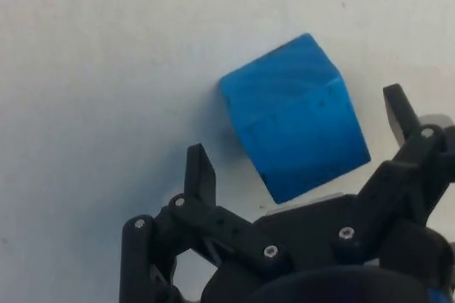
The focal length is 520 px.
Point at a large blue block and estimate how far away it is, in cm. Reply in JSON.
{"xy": [296, 116], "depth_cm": 22.6}
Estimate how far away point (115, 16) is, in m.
0.229
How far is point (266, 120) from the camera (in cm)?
22.5
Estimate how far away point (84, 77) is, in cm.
24.3
